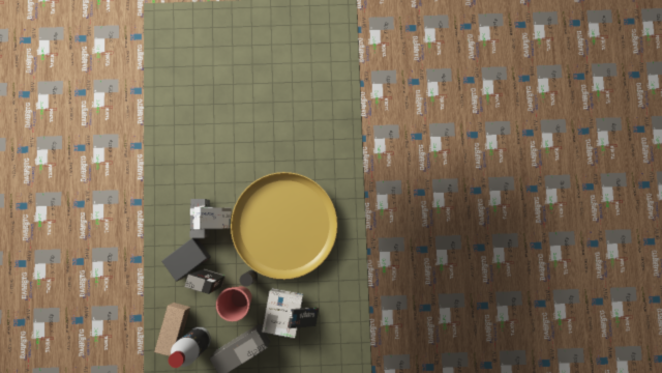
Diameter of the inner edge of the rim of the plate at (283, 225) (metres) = 0.244 meters
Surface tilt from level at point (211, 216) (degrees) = 48 deg
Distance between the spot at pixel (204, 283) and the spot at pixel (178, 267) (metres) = 0.117 meters
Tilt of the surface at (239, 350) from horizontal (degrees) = 0 deg
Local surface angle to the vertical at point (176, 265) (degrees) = 90 deg
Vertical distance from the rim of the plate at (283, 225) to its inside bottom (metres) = 0.021 meters
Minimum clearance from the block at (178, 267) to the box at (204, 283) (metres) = 0.012 meters
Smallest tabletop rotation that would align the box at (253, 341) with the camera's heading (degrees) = 55 deg
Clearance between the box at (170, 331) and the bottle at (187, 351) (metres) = 0.013 meters
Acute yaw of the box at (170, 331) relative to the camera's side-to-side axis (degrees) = 75 deg
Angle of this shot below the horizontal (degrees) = 85 deg
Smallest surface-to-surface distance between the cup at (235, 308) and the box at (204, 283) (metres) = 0.016 meters
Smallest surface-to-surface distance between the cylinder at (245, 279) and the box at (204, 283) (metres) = 0.047 meters
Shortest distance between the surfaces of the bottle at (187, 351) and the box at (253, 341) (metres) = 0.020 meters
